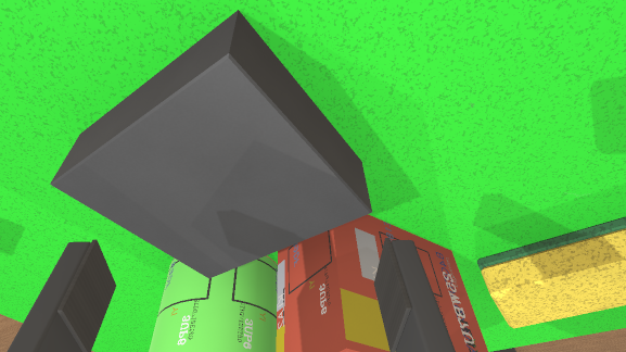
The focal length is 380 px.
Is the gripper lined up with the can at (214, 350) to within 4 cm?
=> no
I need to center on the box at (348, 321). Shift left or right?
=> right
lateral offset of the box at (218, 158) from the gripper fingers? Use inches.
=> 0.4 in left
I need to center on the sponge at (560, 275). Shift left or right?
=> right
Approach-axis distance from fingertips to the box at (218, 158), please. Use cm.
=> ~3.3 cm
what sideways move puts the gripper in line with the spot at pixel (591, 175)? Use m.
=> 0.167 m right
